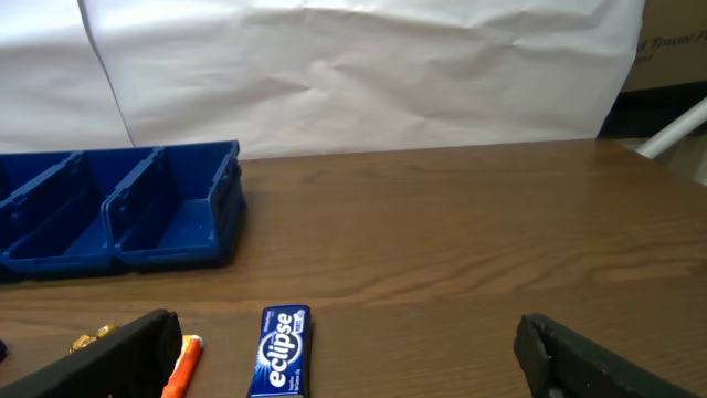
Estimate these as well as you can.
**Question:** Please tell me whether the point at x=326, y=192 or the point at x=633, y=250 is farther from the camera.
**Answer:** The point at x=326, y=192 is more distant.

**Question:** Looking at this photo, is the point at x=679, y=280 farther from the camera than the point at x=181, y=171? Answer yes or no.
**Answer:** no

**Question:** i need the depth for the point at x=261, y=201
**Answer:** That's 49.0 centimeters.

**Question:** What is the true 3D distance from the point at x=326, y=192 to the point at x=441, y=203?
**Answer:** Roughly 15.7 centimeters in a straight line.

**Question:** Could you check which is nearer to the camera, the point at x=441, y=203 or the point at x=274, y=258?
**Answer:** That's the point at x=274, y=258.

